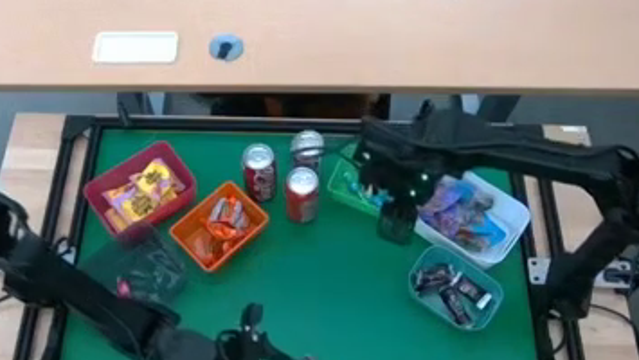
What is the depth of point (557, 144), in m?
0.689
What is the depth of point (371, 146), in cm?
78.9
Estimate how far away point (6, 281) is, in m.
0.896
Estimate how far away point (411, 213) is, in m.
0.886
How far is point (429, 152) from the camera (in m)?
0.725
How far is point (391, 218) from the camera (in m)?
0.867
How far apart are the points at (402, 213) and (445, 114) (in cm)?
19.3
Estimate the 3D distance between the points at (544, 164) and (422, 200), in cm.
22.2
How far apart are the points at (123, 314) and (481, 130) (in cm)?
52.1
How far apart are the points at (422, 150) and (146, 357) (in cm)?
45.2
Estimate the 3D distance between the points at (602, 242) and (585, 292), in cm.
15.0
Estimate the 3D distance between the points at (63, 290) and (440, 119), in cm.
51.8
